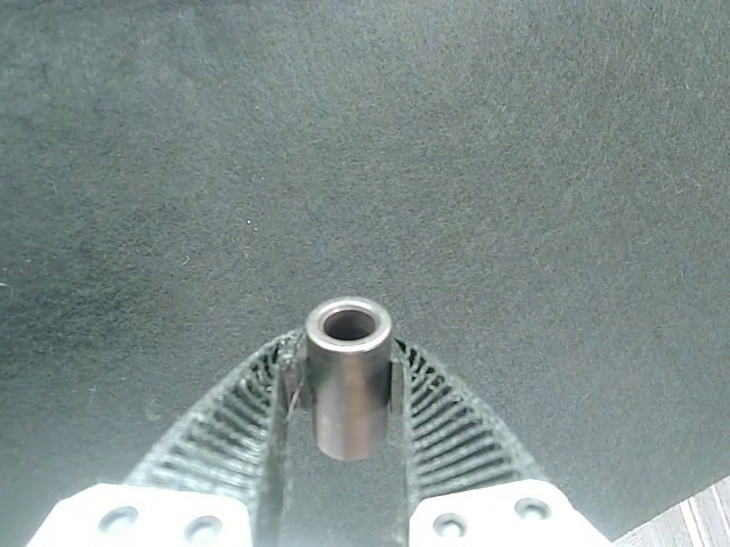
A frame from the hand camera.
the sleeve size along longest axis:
41 mm.
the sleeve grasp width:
20 mm.
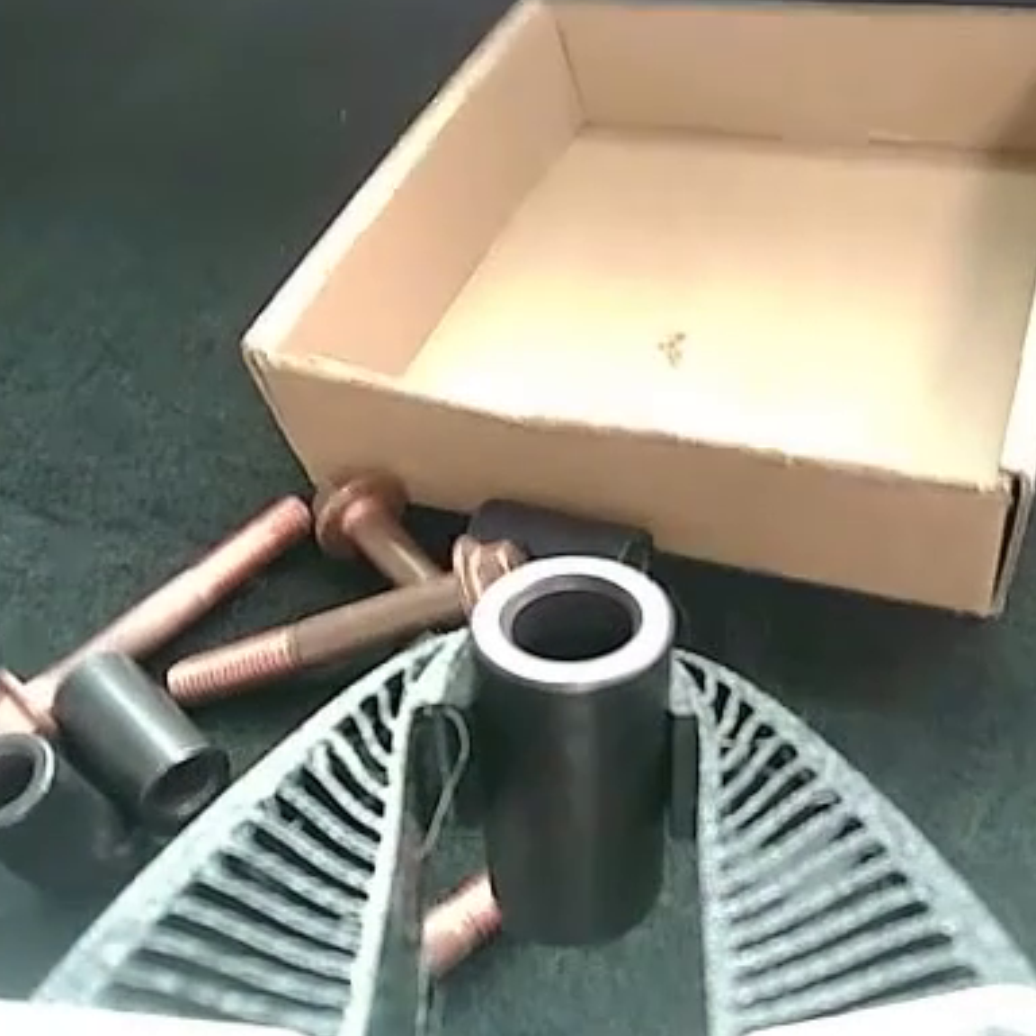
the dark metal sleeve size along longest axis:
42 mm.
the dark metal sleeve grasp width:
19 mm.
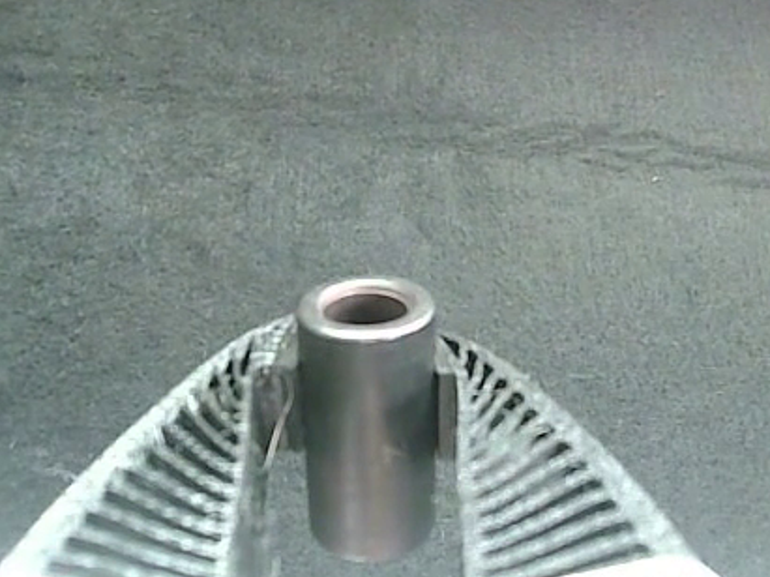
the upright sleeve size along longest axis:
42 mm.
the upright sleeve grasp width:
19 mm.
